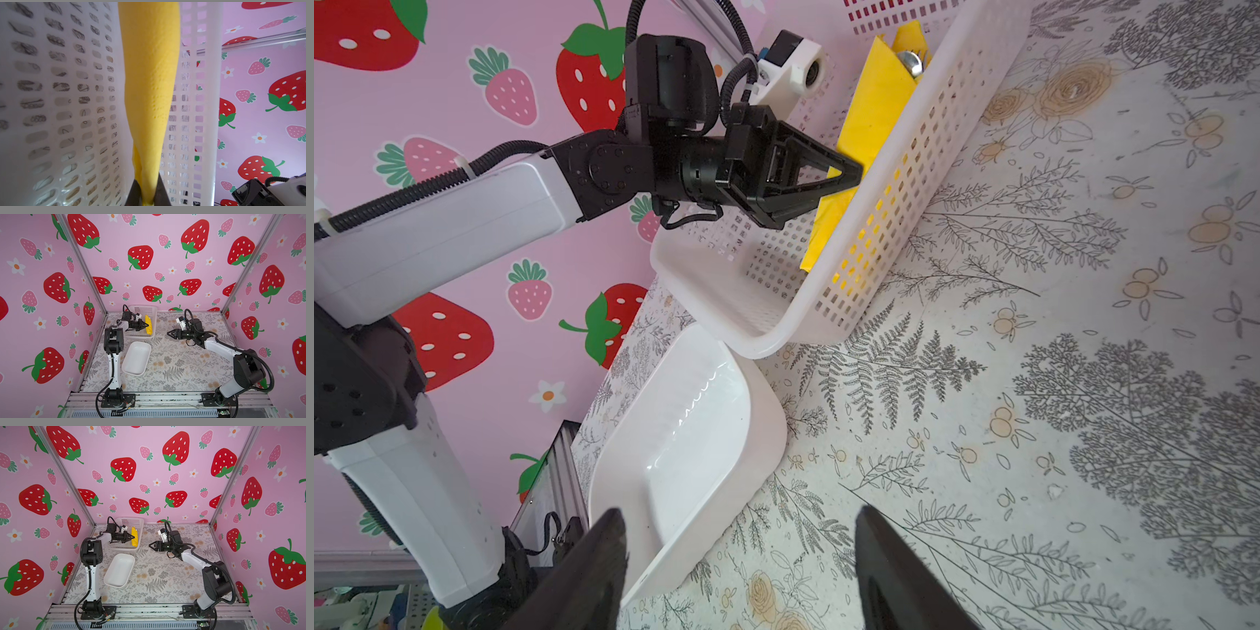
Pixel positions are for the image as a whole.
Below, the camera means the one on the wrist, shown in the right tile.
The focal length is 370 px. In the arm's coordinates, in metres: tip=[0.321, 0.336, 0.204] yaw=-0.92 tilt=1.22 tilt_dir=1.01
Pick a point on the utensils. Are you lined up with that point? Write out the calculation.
Utensils: at (910, 58)
Going straight down, the gripper lands at: (970, 563)
Offset right in the image: about 0.087 m, after correcting for the viewing angle (in raw pixels, the point is left of the landing spot)
Offset up in the image: about 0.304 m
Image right, in the arm's axes = (cos(yaw), sin(yaw)) = (cos(-0.92), sin(-0.92)) = (0.606, -0.796)
Image up, in the arm's axes = (-sin(yaw), cos(yaw)) = (0.796, 0.606)
Move = offset right * image right + offset up * image up = 0.087 * (0.606, -0.796) + 0.304 * (0.796, 0.606) = (0.295, 0.115) m
Target = tip + move = (0.321, 0.336) + (0.295, 0.115) = (0.616, 0.451) m
Length of the move = sqrt(0.295^2 + 0.115^2) = 0.317 m
Lined up (within 0.02 m)? 0.317 >= 0.02, so no
